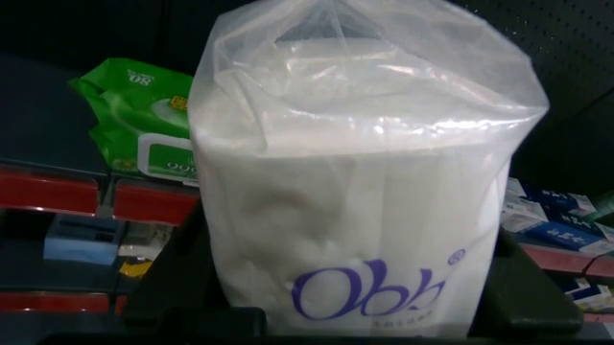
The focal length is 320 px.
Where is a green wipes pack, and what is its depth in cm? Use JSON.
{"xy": [135, 92], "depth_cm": 25.8}
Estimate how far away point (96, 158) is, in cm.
32.3
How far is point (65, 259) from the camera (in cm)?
61.0
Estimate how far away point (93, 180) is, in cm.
31.3
